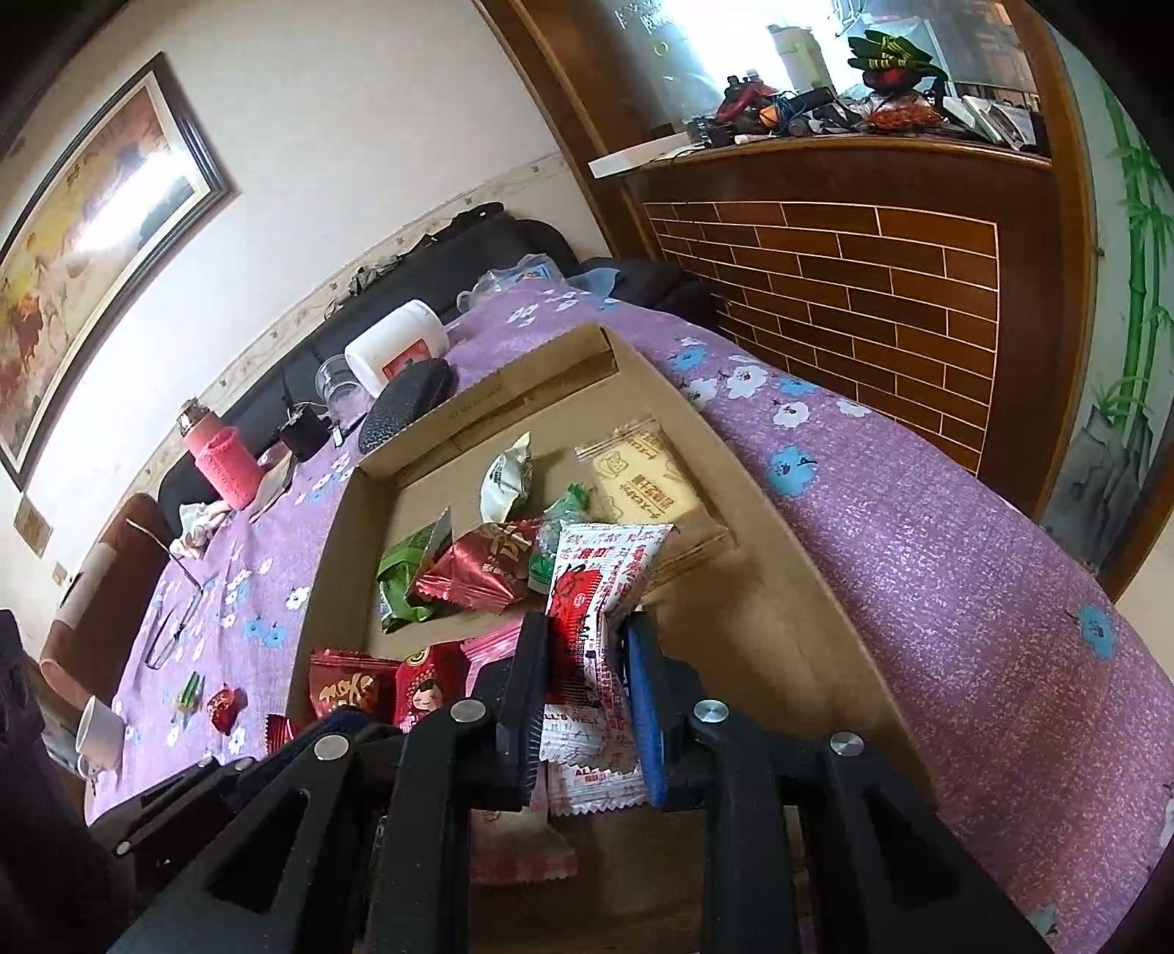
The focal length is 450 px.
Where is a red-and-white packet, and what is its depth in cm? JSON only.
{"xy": [601, 564], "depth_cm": 12.3}
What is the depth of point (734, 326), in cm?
104.2
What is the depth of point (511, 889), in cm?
10.7
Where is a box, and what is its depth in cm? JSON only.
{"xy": [756, 617], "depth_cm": 14.3}
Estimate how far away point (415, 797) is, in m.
0.054
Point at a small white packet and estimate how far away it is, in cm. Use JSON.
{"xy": [507, 478], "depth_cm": 22.9}
